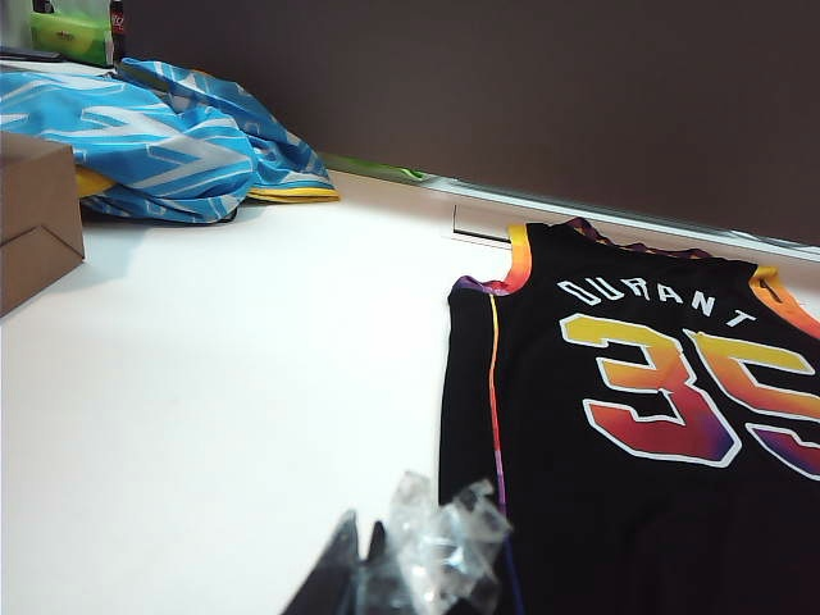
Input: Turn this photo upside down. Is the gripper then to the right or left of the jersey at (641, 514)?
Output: right
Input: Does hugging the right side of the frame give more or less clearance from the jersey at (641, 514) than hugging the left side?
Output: less
